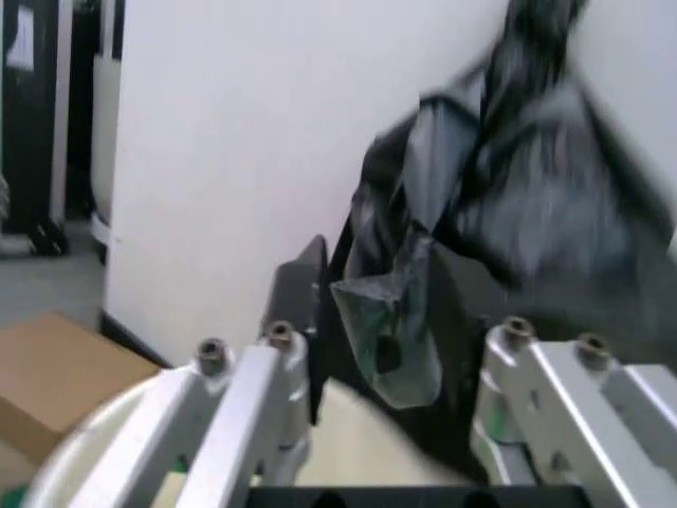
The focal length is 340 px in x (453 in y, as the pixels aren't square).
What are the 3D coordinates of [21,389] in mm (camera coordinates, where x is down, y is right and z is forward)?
(156, -492, 535)

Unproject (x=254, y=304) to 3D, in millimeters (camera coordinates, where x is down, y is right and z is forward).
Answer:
(59, -135, 574)

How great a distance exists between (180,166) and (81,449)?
19.62 inches

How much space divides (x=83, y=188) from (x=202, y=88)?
88.6cm

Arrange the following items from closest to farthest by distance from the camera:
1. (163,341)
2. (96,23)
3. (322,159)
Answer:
(322,159), (163,341), (96,23)

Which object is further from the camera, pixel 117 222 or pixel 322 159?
pixel 117 222

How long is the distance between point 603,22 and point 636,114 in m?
0.08

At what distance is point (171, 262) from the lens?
2.178 feet

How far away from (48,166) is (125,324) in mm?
510

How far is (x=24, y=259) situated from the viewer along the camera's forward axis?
943 millimetres

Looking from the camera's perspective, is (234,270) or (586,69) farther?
(234,270)

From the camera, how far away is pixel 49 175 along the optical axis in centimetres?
96.7

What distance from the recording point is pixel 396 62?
442mm

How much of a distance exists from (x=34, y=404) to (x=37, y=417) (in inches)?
0.99

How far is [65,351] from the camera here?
0.61 m

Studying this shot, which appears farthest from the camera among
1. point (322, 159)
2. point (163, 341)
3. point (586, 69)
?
point (163, 341)

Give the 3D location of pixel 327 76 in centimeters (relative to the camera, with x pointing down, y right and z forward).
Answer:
(-19.3, -1.2, 48.9)

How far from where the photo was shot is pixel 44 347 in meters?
0.61

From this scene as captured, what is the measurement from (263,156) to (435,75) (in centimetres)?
27.3

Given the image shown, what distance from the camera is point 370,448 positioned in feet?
1.04

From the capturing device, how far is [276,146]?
0.54 m

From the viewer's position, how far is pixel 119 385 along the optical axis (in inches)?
22.87
